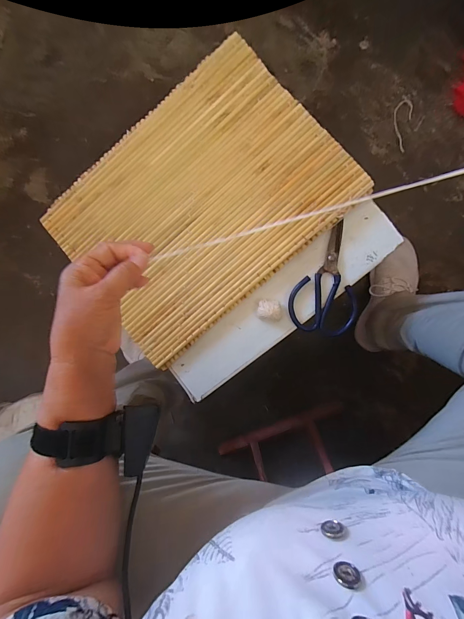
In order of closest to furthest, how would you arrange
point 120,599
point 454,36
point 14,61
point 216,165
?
1. point 120,599
2. point 216,165
3. point 454,36
4. point 14,61

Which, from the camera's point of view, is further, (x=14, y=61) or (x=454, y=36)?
(x=14, y=61)

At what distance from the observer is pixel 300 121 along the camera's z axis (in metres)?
0.45

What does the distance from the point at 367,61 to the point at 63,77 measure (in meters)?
0.76

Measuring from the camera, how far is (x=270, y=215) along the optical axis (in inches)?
18.01

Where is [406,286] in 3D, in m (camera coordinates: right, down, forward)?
(0.375, -0.049, 0.624)

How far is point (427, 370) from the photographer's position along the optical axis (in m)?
0.67

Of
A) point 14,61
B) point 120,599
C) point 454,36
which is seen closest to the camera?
point 120,599

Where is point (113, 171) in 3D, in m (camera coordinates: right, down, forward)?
(-0.200, -0.232, 0.488)

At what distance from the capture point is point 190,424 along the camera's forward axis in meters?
0.76

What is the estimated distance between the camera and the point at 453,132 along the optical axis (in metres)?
0.67

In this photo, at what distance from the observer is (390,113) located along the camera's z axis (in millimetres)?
684

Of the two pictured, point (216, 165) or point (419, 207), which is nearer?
point (216, 165)

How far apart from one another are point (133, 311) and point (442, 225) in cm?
72.6

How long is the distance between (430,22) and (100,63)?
31.68 inches

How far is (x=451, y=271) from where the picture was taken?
68.3 centimetres

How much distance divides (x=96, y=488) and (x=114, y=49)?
0.98 m

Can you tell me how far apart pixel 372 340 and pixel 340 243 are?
26.7cm

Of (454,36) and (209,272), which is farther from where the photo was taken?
(454,36)

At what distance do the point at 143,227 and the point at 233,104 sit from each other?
0.798 ft

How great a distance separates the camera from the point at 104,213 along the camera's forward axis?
1.614ft

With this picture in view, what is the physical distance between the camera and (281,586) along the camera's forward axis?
0.556ft

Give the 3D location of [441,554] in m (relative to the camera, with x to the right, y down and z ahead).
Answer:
(0.120, 0.140, 0.166)
